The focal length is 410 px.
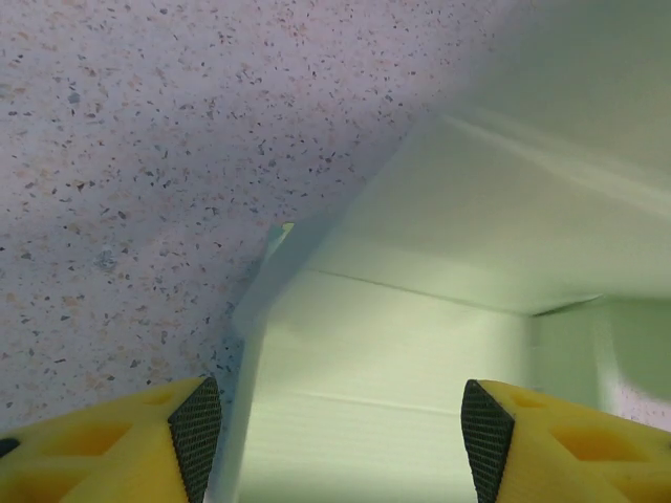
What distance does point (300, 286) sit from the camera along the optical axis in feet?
0.588

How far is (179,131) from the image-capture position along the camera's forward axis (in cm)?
18.1

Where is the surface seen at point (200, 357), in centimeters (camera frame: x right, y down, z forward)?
(-5.3, 4.2, 16.0)

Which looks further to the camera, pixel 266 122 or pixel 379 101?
pixel 379 101

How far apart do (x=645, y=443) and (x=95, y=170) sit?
188mm

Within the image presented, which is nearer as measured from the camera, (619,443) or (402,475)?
(619,443)

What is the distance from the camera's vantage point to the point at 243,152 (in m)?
0.190

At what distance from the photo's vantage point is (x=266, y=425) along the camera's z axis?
0.162 m

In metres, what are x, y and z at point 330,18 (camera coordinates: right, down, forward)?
(-0.003, -0.132, 0.230)

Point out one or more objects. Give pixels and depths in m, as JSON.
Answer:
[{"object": "paper box", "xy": [398, 357], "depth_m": 0.189}]

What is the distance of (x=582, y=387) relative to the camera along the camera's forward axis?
0.623ft

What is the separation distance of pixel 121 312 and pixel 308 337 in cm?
7.4

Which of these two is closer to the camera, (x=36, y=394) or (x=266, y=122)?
(x=36, y=394)

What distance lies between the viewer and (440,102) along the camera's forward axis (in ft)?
0.803

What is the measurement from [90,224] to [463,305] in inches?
6.81

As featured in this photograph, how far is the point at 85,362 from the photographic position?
0.146m

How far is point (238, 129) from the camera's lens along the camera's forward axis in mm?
191

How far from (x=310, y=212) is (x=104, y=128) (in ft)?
0.310
